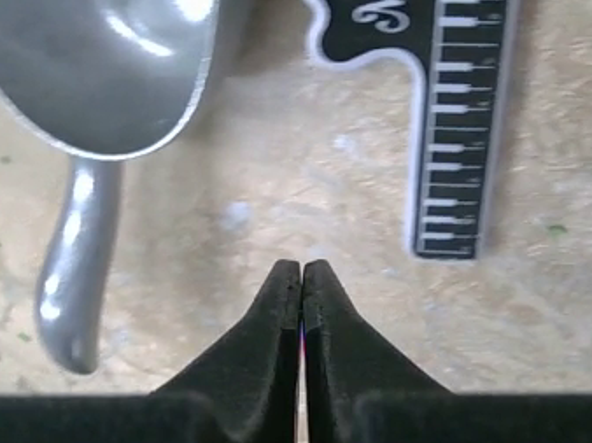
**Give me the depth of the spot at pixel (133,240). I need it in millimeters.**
252 mm

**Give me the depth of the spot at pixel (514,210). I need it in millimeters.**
172 mm

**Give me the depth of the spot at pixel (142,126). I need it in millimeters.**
174 mm

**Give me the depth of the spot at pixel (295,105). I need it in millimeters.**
188 mm

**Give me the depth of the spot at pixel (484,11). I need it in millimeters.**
141 mm

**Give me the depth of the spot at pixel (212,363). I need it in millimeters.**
90 mm

